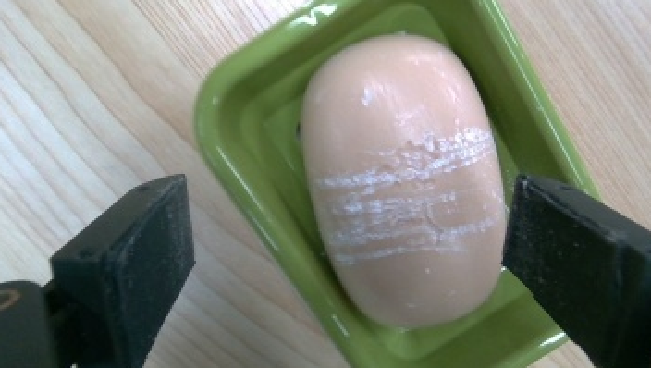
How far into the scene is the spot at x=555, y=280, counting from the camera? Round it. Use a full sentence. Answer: The picture puts the spot at x=555, y=280 at a depth of 8 cm.
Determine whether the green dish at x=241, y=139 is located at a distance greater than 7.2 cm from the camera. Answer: yep
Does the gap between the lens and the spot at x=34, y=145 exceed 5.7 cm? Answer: yep
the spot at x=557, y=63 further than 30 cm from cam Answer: nope
